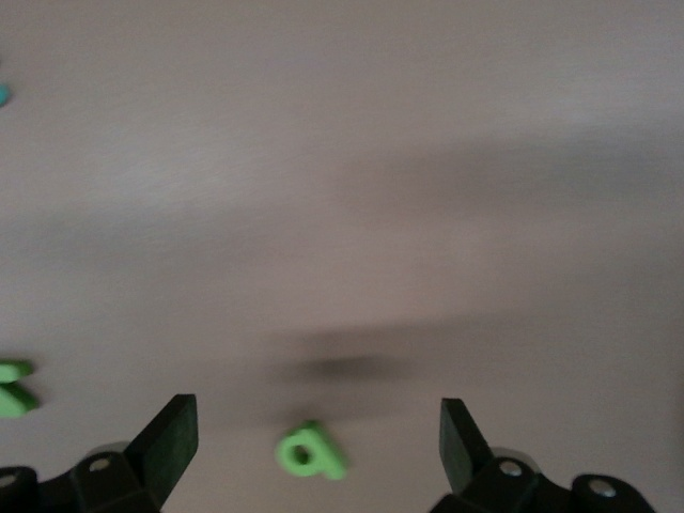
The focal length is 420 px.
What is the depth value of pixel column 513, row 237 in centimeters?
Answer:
The z-distance from the camera to pixel column 513, row 237 is 18.7 centimetres.
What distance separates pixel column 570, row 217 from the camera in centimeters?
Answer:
The image puts pixel column 570, row 217 at a depth of 18.3 centimetres.
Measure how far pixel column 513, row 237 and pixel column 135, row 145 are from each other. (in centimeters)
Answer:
The segment joining pixel column 513, row 237 and pixel column 135, row 145 has a length of 17.9 centimetres.
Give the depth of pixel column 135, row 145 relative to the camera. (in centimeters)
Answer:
Pixel column 135, row 145 lies at roughly 19.2 centimetres from the camera.
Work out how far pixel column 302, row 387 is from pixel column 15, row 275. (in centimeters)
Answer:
The real-world distance between pixel column 302, row 387 and pixel column 15, row 275 is approximately 15.7 centimetres.
